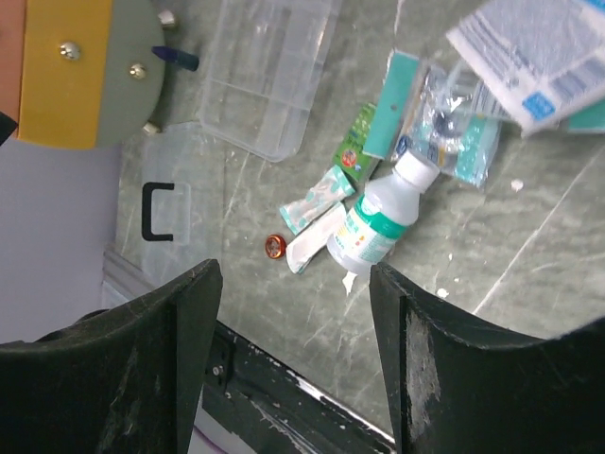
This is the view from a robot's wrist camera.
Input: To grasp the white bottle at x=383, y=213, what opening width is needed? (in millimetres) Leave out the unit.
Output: 41
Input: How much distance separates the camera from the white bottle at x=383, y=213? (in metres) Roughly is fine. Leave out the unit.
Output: 0.27
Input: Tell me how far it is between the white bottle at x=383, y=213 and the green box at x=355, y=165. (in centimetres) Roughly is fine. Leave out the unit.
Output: 6
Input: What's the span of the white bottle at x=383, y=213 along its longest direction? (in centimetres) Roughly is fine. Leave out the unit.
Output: 10
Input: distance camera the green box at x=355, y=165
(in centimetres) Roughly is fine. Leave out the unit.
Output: 31
